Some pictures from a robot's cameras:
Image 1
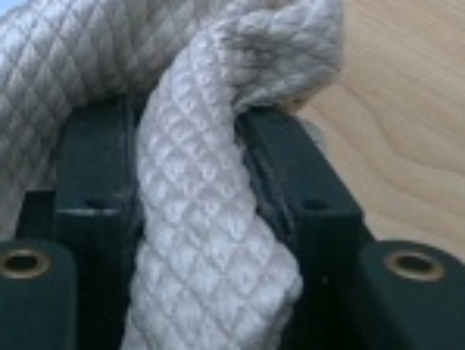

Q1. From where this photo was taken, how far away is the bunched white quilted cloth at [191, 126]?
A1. 8.4 centimetres.

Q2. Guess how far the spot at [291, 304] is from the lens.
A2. 7.3 centimetres.

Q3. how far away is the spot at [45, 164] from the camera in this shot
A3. 9.3 centimetres.

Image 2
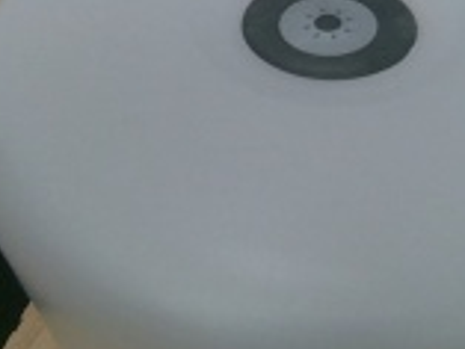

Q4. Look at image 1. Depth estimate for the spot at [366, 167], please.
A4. 22.2 centimetres.

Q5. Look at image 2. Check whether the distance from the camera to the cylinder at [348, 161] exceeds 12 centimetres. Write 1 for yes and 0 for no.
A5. 0

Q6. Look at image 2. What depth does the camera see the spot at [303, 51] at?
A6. 6.2 centimetres.

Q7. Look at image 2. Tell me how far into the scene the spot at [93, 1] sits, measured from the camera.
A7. 6.9 centimetres.

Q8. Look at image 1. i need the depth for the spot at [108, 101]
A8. 9.3 centimetres.

